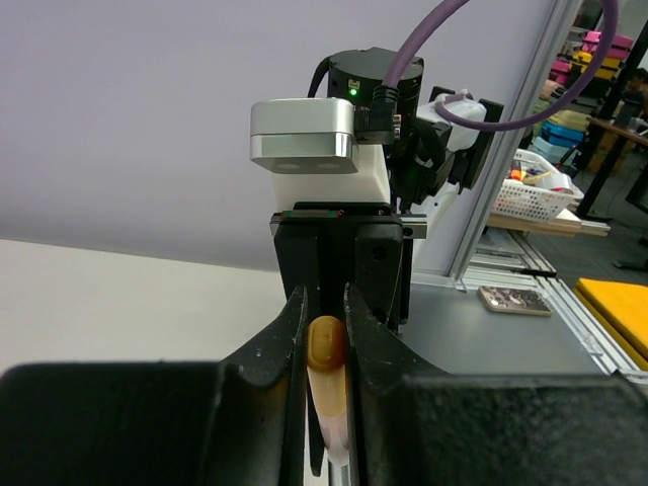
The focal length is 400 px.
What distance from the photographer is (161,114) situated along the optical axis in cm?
69.6

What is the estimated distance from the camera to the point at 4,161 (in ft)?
2.392

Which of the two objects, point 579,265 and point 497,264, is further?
point 579,265

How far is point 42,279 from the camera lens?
0.666 metres

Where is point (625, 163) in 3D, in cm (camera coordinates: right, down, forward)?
(311.2, -85.7, 412.9)

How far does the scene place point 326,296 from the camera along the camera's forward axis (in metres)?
0.213

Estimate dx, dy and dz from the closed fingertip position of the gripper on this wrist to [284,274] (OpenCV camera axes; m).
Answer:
(-0.021, -0.004, 0.048)

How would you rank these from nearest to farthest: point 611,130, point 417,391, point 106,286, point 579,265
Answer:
point 417,391
point 106,286
point 579,265
point 611,130

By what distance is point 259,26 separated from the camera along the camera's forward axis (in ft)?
2.074

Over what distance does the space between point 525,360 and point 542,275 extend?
0.342m

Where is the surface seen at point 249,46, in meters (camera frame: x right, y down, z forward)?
(-0.131, -0.326, 0.645)

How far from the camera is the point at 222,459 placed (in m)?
0.042

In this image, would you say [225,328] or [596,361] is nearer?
[225,328]

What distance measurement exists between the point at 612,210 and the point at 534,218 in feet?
12.392

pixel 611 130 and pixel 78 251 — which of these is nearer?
pixel 78 251

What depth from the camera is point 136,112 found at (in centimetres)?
69.4

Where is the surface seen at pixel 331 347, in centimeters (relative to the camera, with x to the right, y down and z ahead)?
(0.1, 3.3, 12.8)

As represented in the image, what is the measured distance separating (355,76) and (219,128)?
56.3 cm

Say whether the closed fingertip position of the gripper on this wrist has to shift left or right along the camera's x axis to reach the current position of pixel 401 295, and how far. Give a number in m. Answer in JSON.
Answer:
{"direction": "right", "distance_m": 0.044}

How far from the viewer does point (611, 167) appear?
3.772 metres

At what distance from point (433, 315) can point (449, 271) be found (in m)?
0.158

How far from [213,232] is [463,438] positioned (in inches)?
32.66

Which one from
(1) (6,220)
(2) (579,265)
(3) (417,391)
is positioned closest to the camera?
(3) (417,391)

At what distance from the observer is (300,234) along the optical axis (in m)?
0.188

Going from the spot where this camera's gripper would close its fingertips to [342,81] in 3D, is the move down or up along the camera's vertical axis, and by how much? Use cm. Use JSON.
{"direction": "up", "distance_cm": 10.6}

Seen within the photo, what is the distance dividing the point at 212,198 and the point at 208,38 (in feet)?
0.936

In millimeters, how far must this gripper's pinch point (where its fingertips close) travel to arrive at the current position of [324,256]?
55
